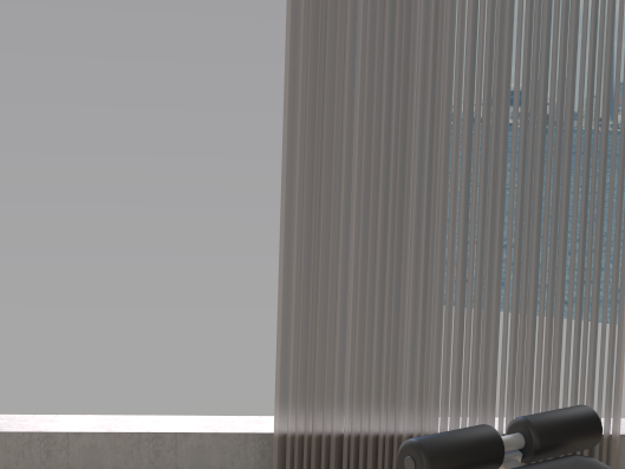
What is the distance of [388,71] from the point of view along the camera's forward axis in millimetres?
3182

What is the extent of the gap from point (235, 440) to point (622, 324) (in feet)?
4.20

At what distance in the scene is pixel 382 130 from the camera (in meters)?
3.19

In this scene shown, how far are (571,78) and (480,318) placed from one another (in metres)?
0.80

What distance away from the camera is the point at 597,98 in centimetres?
322

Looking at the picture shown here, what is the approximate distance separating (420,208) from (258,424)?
0.89 meters

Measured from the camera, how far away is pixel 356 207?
322cm

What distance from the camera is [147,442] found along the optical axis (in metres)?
3.34

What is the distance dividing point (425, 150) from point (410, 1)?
0.46 metres

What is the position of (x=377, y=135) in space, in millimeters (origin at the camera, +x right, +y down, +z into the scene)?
(201, -306, 3215)

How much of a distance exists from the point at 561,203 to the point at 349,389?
0.88 m

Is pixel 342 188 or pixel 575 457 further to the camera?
pixel 342 188

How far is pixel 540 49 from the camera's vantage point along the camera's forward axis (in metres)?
3.19

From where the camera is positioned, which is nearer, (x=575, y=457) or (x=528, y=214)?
(x=575, y=457)

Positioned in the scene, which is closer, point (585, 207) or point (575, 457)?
point (575, 457)

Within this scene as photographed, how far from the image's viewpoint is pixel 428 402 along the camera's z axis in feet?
11.0

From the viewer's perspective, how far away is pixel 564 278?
3.31 m

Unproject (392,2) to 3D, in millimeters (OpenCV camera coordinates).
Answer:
(246, -708, 3173)

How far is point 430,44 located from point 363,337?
3.07 ft

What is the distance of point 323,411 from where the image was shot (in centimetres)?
329

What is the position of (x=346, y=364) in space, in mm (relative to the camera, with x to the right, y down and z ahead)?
(108, 403, 3270)
